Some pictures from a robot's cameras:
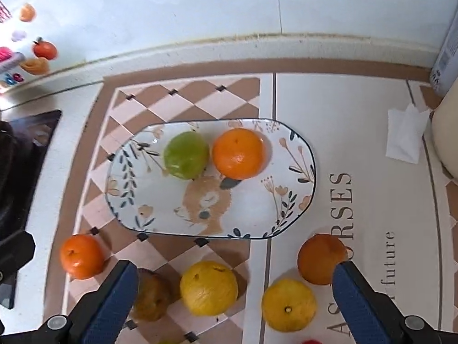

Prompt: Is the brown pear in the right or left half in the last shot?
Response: left

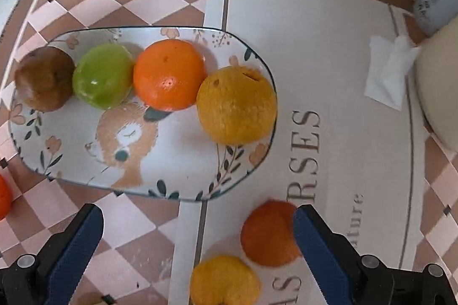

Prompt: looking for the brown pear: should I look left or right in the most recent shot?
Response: left

